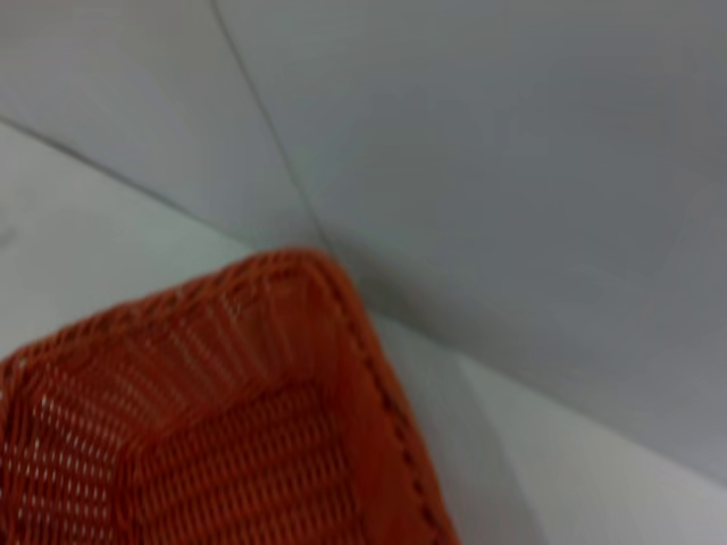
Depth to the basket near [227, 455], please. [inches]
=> 15.9 inches.
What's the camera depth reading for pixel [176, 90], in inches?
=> 14.4 inches.
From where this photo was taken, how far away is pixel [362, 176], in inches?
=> 12.1 inches.
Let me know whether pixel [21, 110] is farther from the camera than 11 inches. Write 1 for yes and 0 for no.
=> 1
